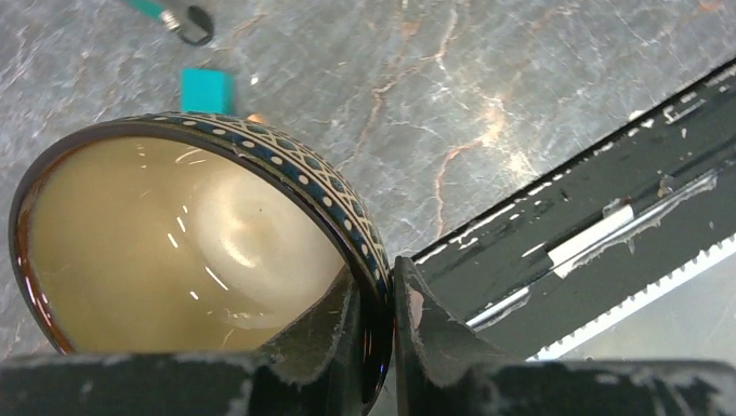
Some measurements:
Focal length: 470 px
From where the picture was taken, the surface at [456, 143] is about 322 mm away.
The depth of the surface at [298, 15] exceeds that of the surface at [436, 322] by 211 mm.
The range from the camera to the surface at [465, 110] is 317 mm.
The surface at [487, 152] appears at a camera distance of 324 mm.
The distance from the camera to the surface at [148, 238] is 164 mm.
The estimated depth of the surface at [587, 34] from the camera is 310 mm.
